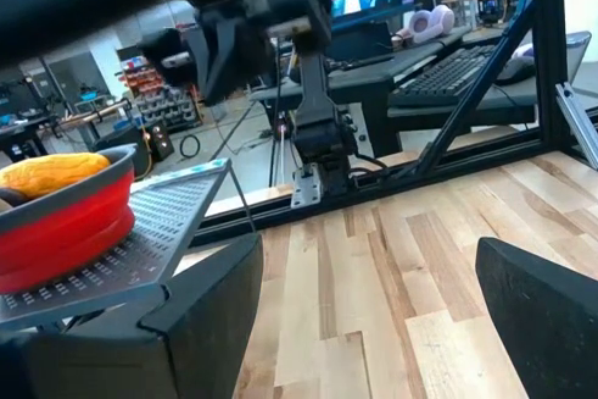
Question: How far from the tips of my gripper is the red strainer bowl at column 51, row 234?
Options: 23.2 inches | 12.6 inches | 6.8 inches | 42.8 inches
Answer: 12.6 inches

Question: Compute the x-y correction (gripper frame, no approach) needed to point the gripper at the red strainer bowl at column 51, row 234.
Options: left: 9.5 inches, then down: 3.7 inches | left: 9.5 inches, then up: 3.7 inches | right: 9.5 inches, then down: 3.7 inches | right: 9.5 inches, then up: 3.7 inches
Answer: left: 9.5 inches, then down: 3.7 inches

